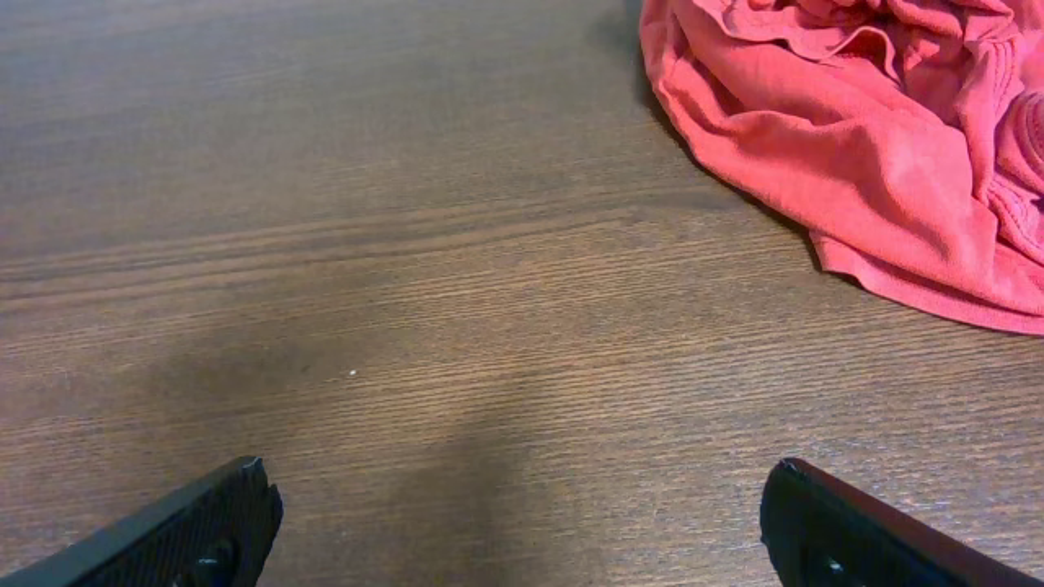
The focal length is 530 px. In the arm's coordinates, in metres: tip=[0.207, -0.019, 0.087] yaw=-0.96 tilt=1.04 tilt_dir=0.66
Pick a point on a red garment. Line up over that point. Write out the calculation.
Red garment: at (853, 105)
Spot straight below the gripper: (543, 566)
Error right in the picture ≈ 0.137 m
Error up in the picture ≈ 0.166 m
Picture right, in the arm's axes = (cos(yaw), sin(yaw)) = (cos(-0.96), sin(-0.96)) = (0.574, -0.819)
Picture up, in the arm's axes = (-sin(yaw), cos(yaw)) = (0.819, 0.574)
Move = error right × picture right + error up × picture up = 0.137 × (0.574, -0.819) + 0.166 × (0.819, 0.574) = (0.215, -0.017) m
New position = tip + move = (0.207, -0.019) + (0.215, -0.017) = (0.422, -0.036) m
Distance to move = √(0.215² + (-0.017)²) = 0.216 m
Already lined up (within 0.02 m)? 0.216 ≥ 0.02, so no
